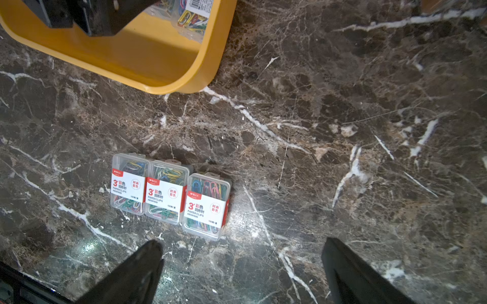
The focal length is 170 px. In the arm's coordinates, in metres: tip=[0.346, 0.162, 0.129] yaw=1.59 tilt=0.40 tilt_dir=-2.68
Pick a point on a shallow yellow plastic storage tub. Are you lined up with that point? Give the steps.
Shallow yellow plastic storage tub: pixel (148, 57)
Spot straight below the gripper: (261, 184)
Offset right in the picture ≈ -0.144 m
Offset up in the picture ≈ 0.147 m
Picture right, in the arm's axes = (cos(yaw), sin(yaw)) = (cos(1.59), sin(1.59)) = (-0.019, 1.000)
Picture up, in the arm's axes = (-sin(yaw), cos(yaw)) = (-1.000, -0.019)
Move = offset right × picture right + offset up × picture up = -0.144 × (-0.019, 1.000) + 0.147 × (-1.000, -0.019) = (-0.144, -0.147) m
Goal = tip + move = (0.346, 0.162) + (-0.144, -0.147) = (0.202, 0.015) m
Length of the move = √((-0.144)² + (-0.147)²) = 0.206 m
Lined up (within 0.02 m)? 0.206 ≥ 0.02, so no
